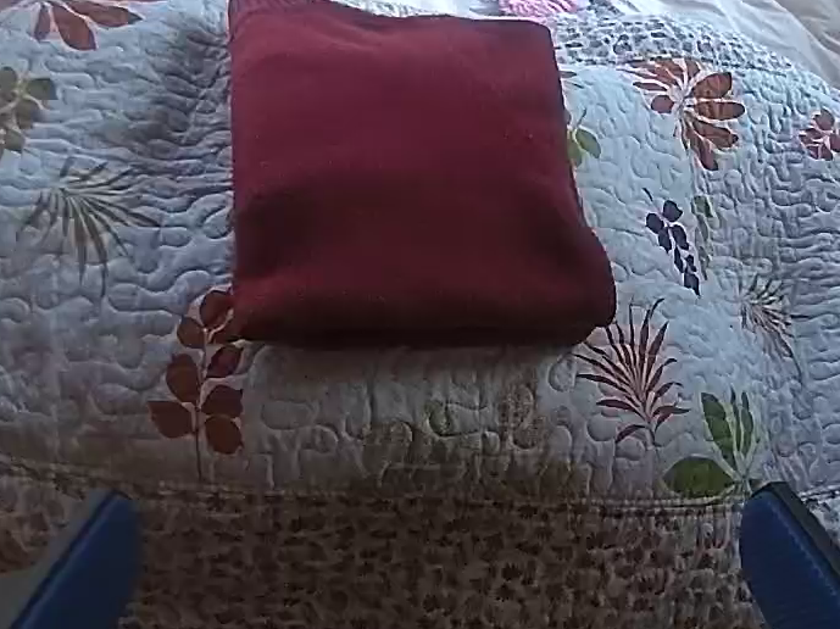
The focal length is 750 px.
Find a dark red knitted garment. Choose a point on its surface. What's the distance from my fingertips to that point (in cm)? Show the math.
Where the fingertips would meet: at (438, 470), depth ≈ 13.1 cm
Dark red knitted garment: at (402, 187), depth ≈ 44.8 cm
Ahead = object depth - fingertip depth = 44.8 - 13.1 = 31.7 cm
Right of the fingertips ≈ -2.2 cm
Down from the fingertips ≈ -8.7 cm
Distance = √(ahead² + right² + down²) = √(31.7² + (-2.2)² + (-8.7)²) = 32.9 cm
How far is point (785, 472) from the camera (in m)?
0.591
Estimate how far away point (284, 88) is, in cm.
47.1
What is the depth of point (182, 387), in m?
0.424
